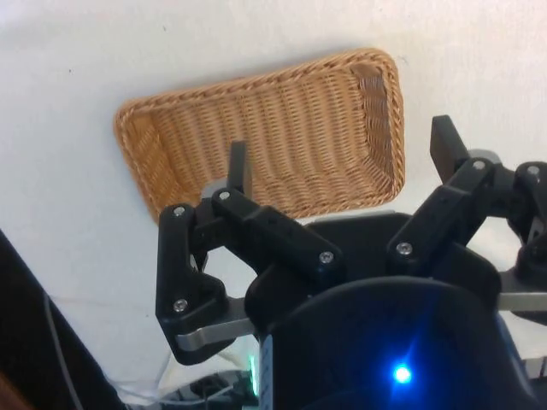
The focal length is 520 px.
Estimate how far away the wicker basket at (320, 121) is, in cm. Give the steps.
Actual span ~ 29.7 cm
Opposite edges: (135, 179), (403, 119)
Span in the image = sqrt((403 - 135)**2 + (179 - 119)**2) = 275 px
Distance = focal length * actual span / span in the image = 520 * 29.7 / 275 = 56.2 cm
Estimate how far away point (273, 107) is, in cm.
58.7
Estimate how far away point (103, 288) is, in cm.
77.4
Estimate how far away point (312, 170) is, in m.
0.647
